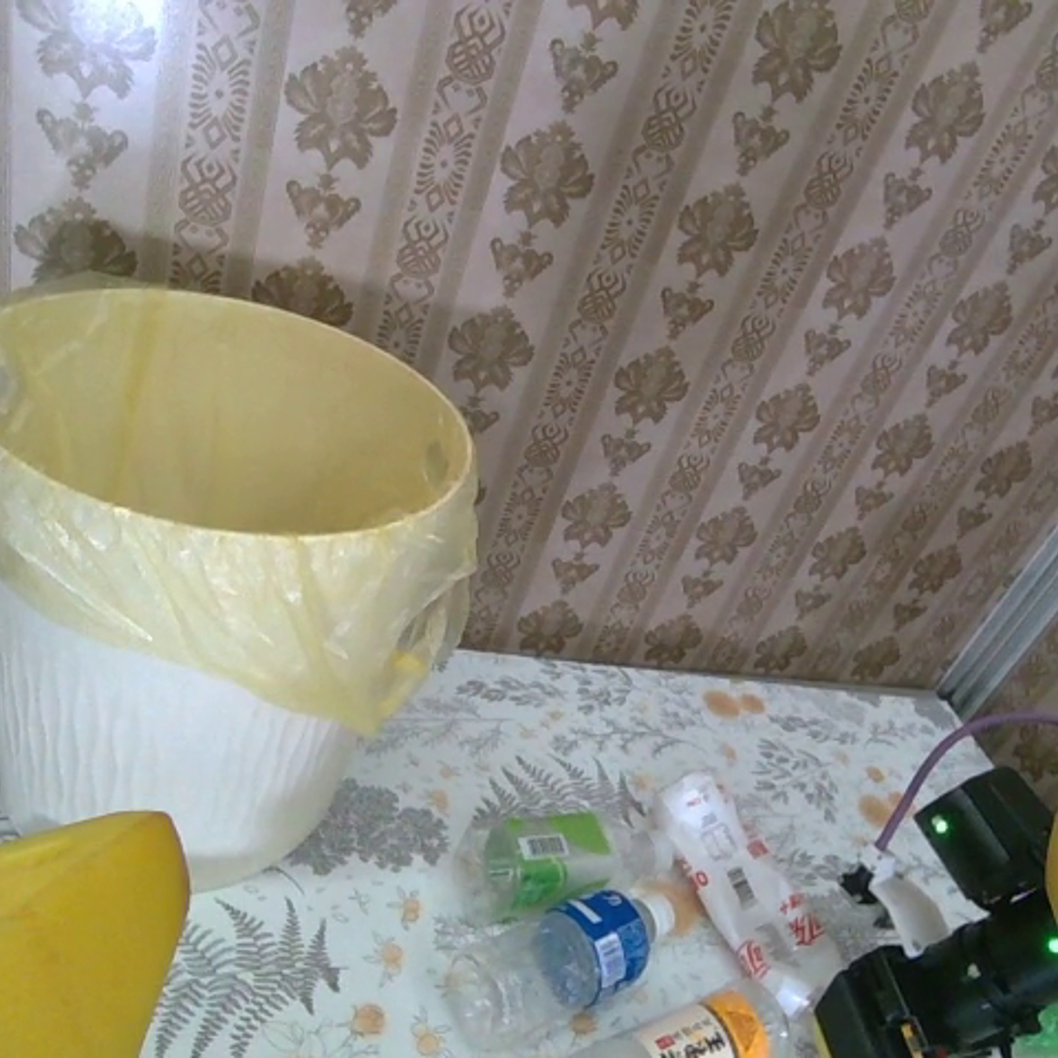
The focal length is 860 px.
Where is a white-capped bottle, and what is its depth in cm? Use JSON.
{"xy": [521, 865], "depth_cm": 57.4}
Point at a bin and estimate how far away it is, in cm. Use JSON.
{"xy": [217, 494], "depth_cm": 62.4}
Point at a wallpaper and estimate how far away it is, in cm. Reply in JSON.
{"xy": [794, 296], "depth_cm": 70.8}
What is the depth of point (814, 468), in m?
0.825
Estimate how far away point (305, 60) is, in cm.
52.2
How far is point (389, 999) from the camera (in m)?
0.529
